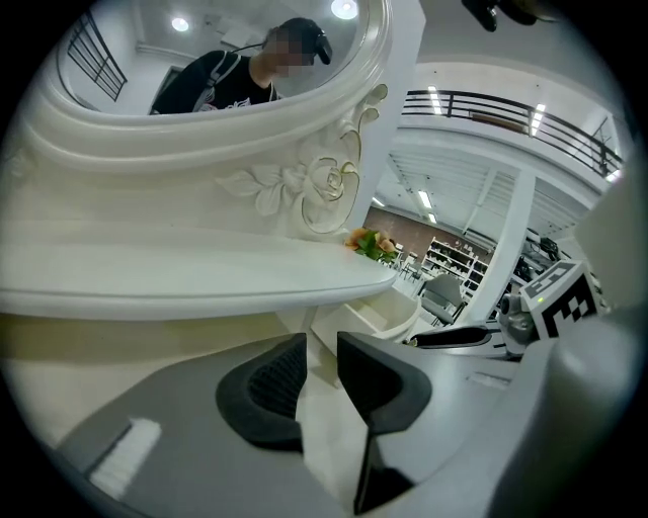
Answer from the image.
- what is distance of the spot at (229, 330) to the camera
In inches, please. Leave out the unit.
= 5.6
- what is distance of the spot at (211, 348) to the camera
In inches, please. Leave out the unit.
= 4.5
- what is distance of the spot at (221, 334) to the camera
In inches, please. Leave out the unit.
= 5.2
